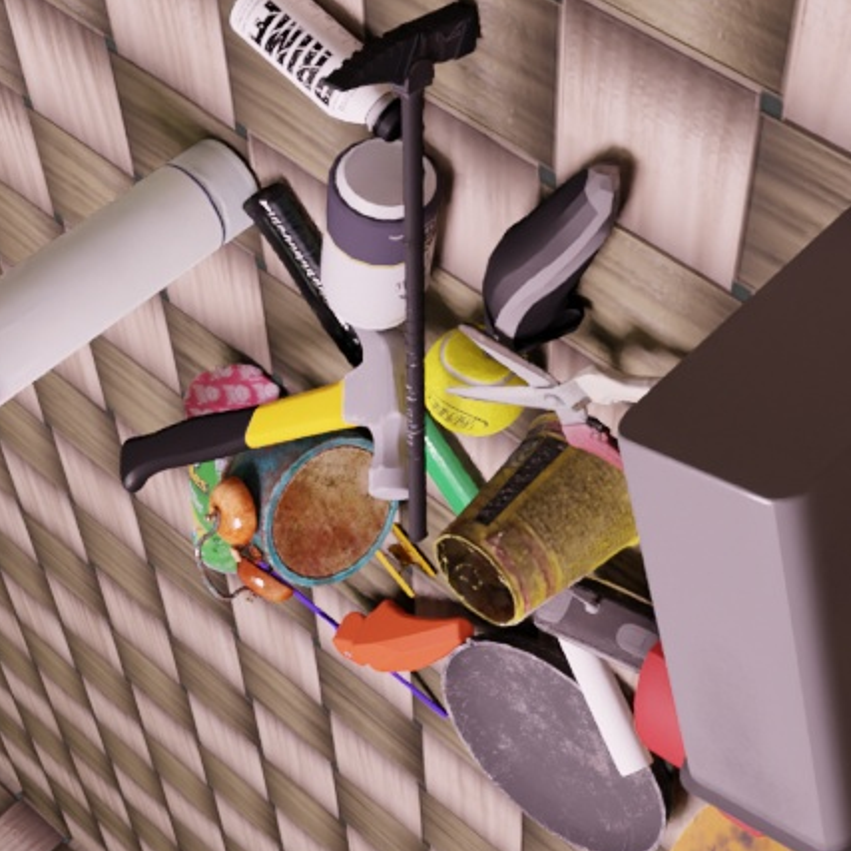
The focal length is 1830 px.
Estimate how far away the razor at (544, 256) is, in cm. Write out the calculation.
Opposite edges: (587, 166), (526, 351)
Real span across the line of sight: about 10.3 cm
Span in pixels = sqrt((587 - 526)^2 + (351 - 166)^2) = 195 px
Distance = focal length * real span / span in pixels = 1830 * 10.3 / 195 = 96.7 cm
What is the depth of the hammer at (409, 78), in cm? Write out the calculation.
Opposite edges: (464, 0), (409, 538)
Real span across the line of sight: about 29.5 cm
Span in pixels = sqrt((464 - 409)^2 + (538 - 0)^2) = 541 px
Distance = focal length * real span / span in pixels = 1830 * 29.5 / 541 = 99.8 cm
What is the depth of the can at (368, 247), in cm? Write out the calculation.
Opposite edges: (363, 140), (363, 332)
Real span across the line of sight: about 11.2 cm
Span in pixels = 332 - 140 = 192 px
Distance = focal length * real span / span in pixels = 1830 * 11.2 / 192 = 106.8 cm
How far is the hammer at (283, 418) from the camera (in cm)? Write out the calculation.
Opposite edges: (119, 452), (407, 449)
Real span across the line of sight: about 19.0 cm
Span in pixels = sqrt((407 - 119)^2 + (452 - 449)^2) = 288 px
Distance = focal length * real span / span in pixels = 1830 * 19.0 / 288 = 120.7 cm
